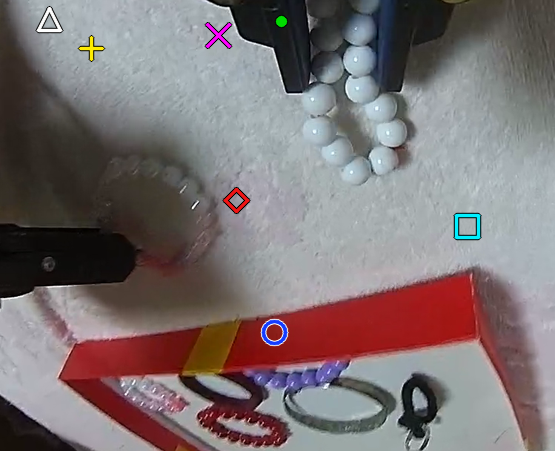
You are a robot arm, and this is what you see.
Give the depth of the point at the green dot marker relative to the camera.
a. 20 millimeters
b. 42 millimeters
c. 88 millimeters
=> c
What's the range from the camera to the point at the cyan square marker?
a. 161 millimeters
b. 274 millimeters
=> a
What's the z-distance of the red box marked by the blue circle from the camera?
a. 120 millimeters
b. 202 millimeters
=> b
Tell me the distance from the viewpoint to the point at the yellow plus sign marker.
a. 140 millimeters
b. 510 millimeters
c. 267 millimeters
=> a
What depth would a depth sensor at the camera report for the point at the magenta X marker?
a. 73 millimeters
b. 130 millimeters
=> b
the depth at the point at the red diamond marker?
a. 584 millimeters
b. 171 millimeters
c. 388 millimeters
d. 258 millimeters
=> b
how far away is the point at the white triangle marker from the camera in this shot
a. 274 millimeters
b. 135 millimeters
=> b
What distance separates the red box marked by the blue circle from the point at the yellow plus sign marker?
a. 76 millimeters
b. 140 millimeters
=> b
